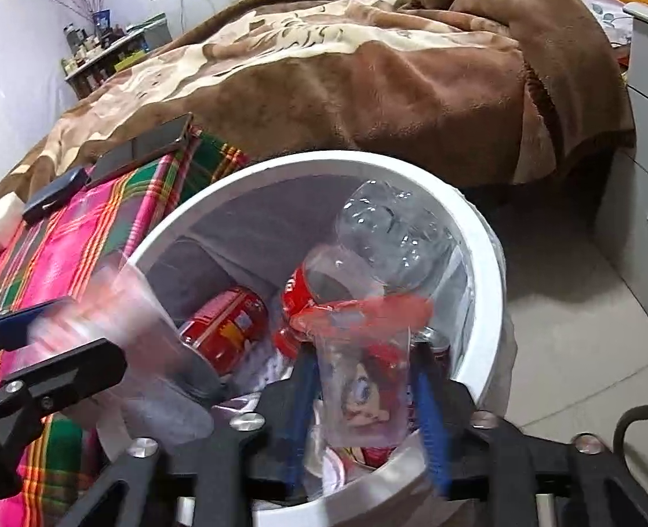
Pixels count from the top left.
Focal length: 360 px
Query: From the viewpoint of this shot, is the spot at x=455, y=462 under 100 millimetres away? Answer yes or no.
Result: yes
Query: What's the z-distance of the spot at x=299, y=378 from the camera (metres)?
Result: about 0.096 metres
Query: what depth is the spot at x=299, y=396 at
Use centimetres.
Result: about 8.8 centimetres
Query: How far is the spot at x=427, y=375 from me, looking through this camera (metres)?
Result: about 0.092 metres
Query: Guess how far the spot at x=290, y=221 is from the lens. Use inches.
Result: about 10.8 inches
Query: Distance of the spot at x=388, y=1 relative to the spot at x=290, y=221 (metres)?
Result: about 1.052 metres
